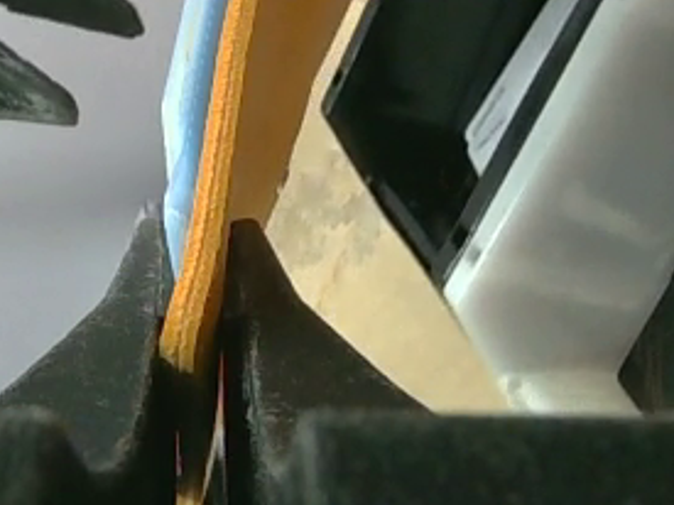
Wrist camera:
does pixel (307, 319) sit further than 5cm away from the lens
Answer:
yes
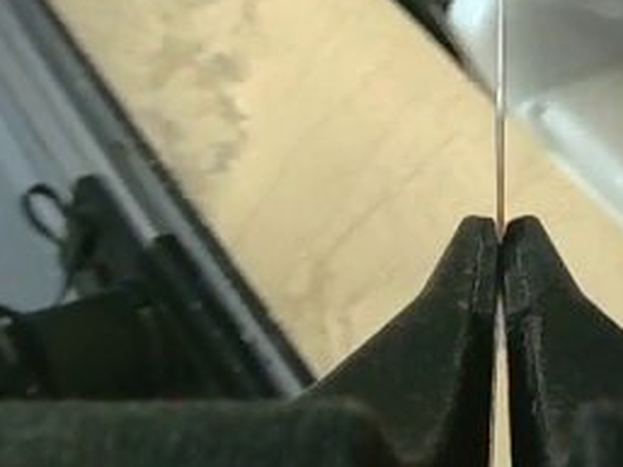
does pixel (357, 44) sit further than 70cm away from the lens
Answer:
no
